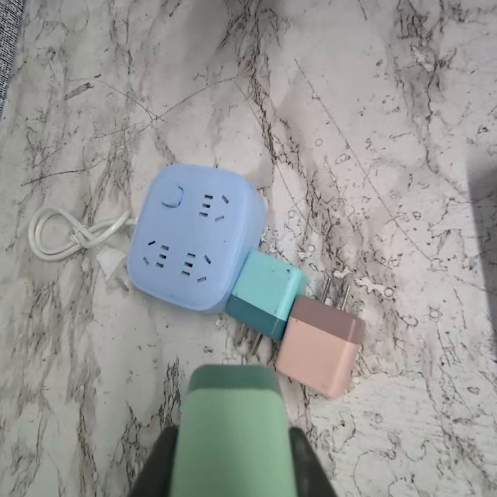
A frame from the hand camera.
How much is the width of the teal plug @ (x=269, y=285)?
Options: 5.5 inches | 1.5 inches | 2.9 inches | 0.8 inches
1.5 inches

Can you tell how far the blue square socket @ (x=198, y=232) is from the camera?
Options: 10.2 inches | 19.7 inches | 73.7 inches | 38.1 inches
10.2 inches

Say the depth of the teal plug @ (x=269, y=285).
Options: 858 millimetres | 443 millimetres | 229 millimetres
229 millimetres

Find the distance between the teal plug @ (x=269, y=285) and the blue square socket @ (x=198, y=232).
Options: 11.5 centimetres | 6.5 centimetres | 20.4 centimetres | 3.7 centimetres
6.5 centimetres

